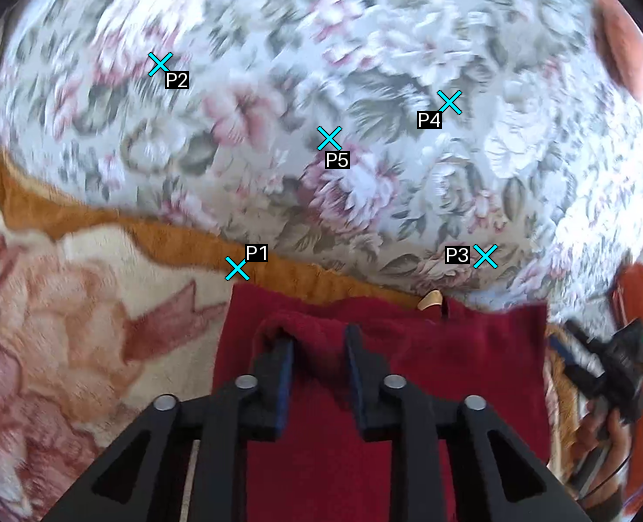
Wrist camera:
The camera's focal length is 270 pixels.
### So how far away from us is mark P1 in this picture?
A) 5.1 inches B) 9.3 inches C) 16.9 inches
B

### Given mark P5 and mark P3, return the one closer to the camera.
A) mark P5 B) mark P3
A

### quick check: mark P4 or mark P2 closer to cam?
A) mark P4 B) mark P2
B

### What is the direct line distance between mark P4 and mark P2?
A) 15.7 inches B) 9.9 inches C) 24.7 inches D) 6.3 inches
B

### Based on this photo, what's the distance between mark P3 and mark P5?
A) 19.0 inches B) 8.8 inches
B

